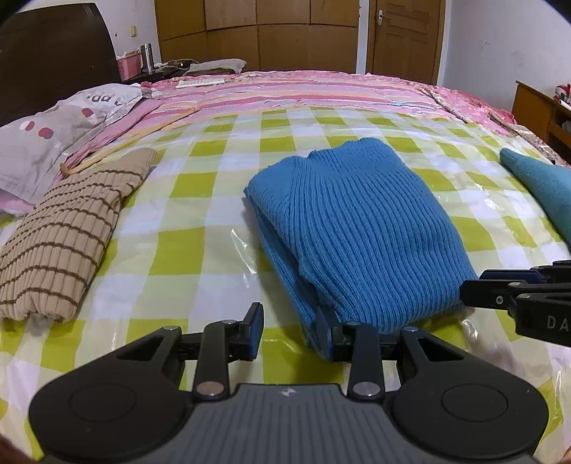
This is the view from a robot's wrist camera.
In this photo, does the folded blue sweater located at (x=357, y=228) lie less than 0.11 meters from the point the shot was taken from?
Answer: no
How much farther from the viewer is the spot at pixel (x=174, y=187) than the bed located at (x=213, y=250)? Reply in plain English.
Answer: Close to 0.069 meters.
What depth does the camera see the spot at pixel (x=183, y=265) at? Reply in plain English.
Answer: Maybe 0.247 meters.
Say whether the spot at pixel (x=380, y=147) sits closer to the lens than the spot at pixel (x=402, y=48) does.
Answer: yes
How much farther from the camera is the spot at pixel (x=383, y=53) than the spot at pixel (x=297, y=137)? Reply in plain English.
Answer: It's 1.723 meters deeper.
